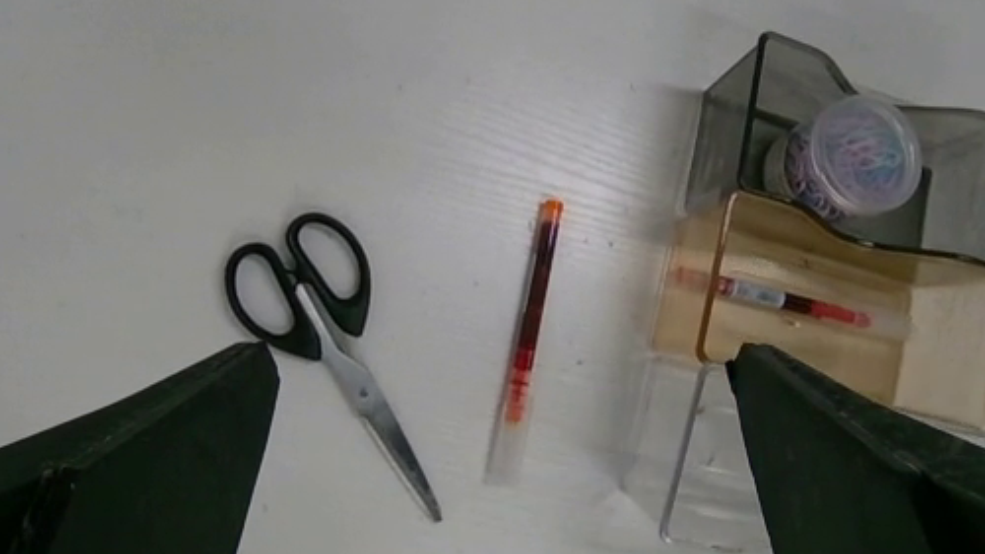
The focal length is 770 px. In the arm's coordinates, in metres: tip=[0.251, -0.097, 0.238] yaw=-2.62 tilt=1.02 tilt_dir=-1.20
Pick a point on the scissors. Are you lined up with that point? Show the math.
Scissors: at (328, 318)
Spot straight below the gripper: (404, 362)
Offset right in the picture ~ -0.037 m
Offset up in the picture ~ 0.020 m
Picture right, in the arm's axes = (cos(yaw), sin(yaw)) = (cos(-2.62), sin(-2.62)) = (-0.867, -0.498)
Picture up, in the arm's axes = (-sin(yaw), cos(yaw)) = (0.498, -0.867)
Move = offset right * picture right + offset up * picture up = -0.037 * (-0.867, -0.498) + 0.020 * (0.498, -0.867) = (0.042, 0.001) m
Goal = tip + move = (0.251, -0.097) + (0.042, 0.001) = (0.293, -0.096) m
Distance to move = sqrt(0.042**2 + 0.001**2) = 0.042 m
Lined up (within 0.02 m)? 0.042 >= 0.02, so no
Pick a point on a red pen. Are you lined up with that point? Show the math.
Red pen: at (513, 430)
Spot straight below the gripper: (404, 362)
Offset right in the picture ~ 0.052 m
Offset up in the picture ~ -0.033 m
Picture right, in the arm's axes = (cos(yaw), sin(yaw)) = (cos(-2.62), sin(-2.62)) = (-0.867, -0.498)
Picture up, in the arm's axes = (-sin(yaw), cos(yaw)) = (0.498, -0.867)
Move = offset right * picture right + offset up * picture up = 0.052 * (-0.867, -0.498) + (-0.033) * (0.498, -0.867) = (-0.062, 0.003) m
Goal = tip + move = (0.251, -0.097) + (-0.062, 0.003) = (0.189, -0.094) m
Distance to move = sqrt((-0.062)**2 + 0.003**2) = 0.062 m
Lined up (within 0.02 m)? 0.062 >= 0.02, so no
